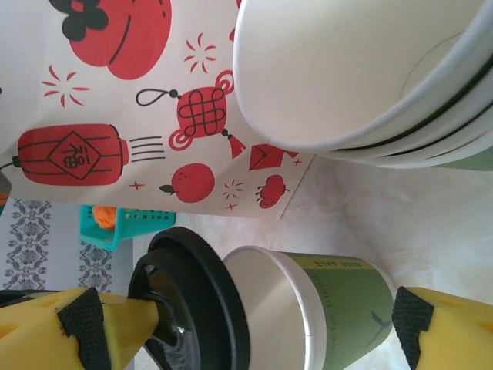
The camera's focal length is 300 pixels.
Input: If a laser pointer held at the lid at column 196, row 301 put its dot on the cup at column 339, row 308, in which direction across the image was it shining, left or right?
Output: right
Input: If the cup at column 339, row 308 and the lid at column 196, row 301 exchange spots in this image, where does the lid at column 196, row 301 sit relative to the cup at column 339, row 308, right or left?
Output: right
